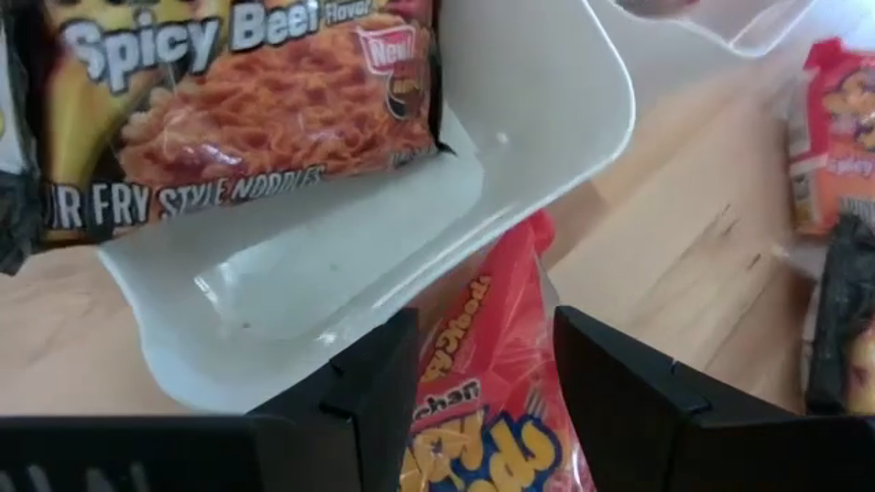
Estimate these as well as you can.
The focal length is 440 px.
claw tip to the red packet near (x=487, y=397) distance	3.5 cm
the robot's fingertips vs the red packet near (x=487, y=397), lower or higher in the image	higher
